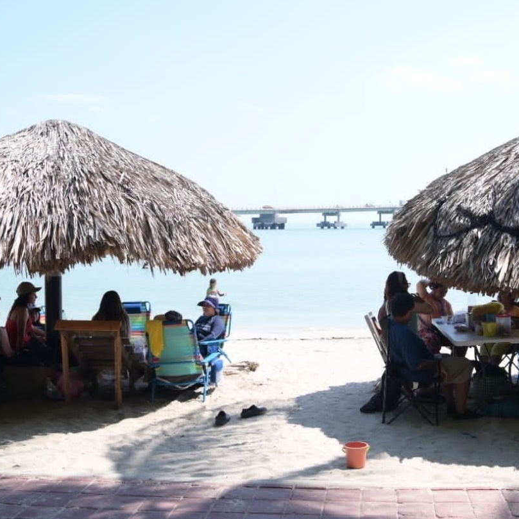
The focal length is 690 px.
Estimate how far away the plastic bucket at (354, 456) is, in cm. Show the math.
Edge pixels: (356, 440), (356, 469)
Actual size ≈ 18.6 cm
Size in pixels = 469 - 440 = 29 px
Depth = focal length × actual size / size in pixels = 690 × 18.6 / 29 = 442.6 cm
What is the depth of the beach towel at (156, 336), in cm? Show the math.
Edge pixels: (155, 319), (156, 357)
Actual size ≈ 35.7 cm
Size in pixels = √((156 - 155)² + (357 - 319)²) = 38 px
Depth = focal length × actual size / size in pixels = 690 × 35.7 / 38 = 648.2 cm
